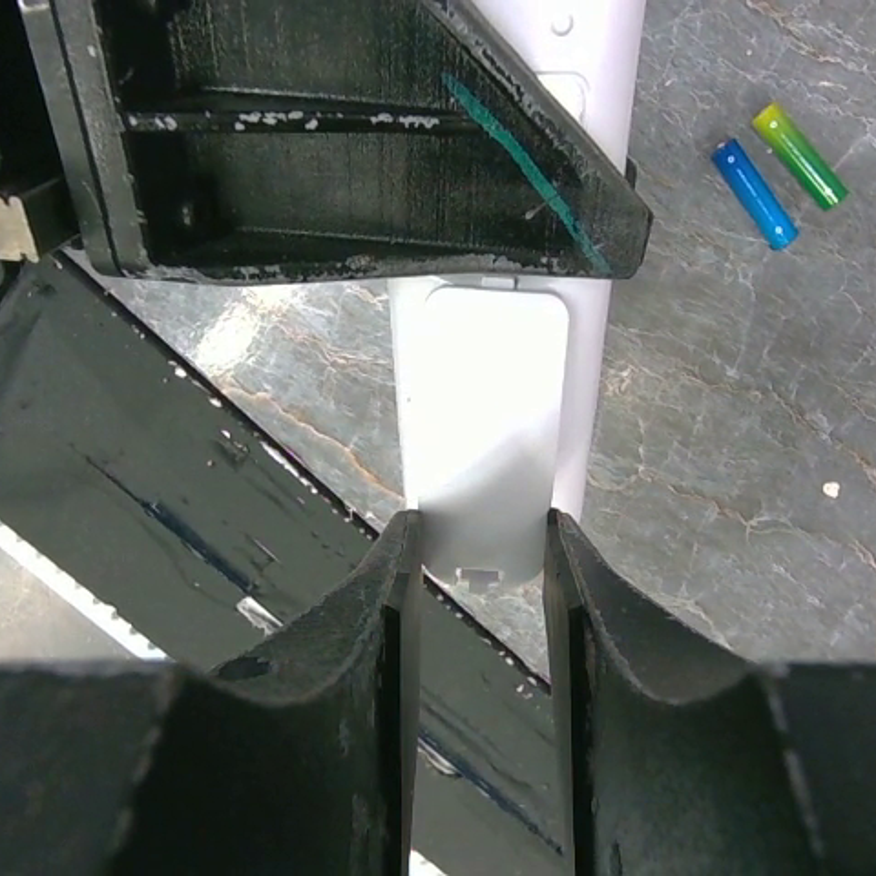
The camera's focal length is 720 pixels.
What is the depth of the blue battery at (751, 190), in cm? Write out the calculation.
Actual size ≈ 4.3 cm
Edges: (721, 144), (788, 245)
Apparent size = sqrt((788 - 721)^2 + (245 - 144)^2) = 121 px
Depth = focal length * actual size / apparent size = 720 * 4.3 / 121 = 25.6 cm
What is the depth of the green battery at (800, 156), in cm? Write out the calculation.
Actual size ≈ 4.2 cm
Edges: (763, 112), (839, 203)
Apparent size = sqrt((839 - 763)^2 + (203 - 112)^2) = 119 px
Depth = focal length * actual size / apparent size = 720 * 4.2 / 119 = 25.4 cm
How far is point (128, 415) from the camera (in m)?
0.303
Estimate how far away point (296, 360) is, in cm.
29.3
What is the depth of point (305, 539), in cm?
31.5
